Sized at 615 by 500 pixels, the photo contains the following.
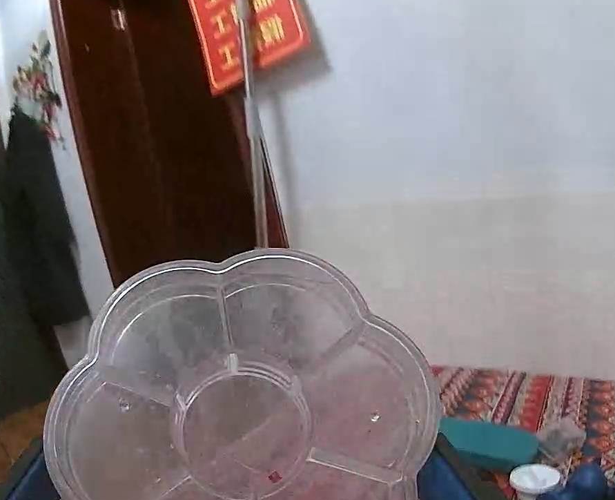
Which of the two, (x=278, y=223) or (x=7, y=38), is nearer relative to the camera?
(x=278, y=223)

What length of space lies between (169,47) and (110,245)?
83.0cm

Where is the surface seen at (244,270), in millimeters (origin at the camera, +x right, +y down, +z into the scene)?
(-15, 5, 100)

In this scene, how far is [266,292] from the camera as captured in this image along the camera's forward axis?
0.10 metres

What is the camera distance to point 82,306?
1.87 meters

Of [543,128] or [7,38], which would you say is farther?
[7,38]

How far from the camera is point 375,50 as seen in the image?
77.8cm

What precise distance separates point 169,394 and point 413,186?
77.6cm

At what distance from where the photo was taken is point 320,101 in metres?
0.88

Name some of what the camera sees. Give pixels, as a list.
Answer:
- clear tray (238,438)

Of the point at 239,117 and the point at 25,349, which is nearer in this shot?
the point at 239,117

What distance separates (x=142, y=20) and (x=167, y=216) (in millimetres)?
862

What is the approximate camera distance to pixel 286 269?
0.10 meters

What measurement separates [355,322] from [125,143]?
1715 millimetres

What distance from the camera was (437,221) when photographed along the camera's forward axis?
31.37 inches

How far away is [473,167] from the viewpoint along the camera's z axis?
2.395 ft

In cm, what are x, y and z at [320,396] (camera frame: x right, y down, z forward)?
(0.4, 3.4, 9.5)

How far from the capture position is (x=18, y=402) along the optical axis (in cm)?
183.8
